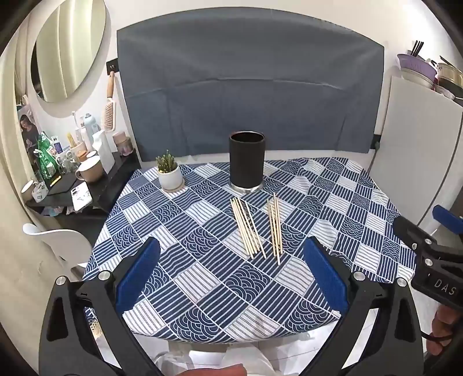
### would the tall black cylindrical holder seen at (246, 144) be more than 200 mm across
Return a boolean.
false

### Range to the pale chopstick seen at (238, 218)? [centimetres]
45.9 cm

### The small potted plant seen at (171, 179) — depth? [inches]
20.8 in

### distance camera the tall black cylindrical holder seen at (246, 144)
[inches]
18.0 in

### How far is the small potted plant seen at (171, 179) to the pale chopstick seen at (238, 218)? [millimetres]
242 mm

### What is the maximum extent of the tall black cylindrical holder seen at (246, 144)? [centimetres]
19.3 cm

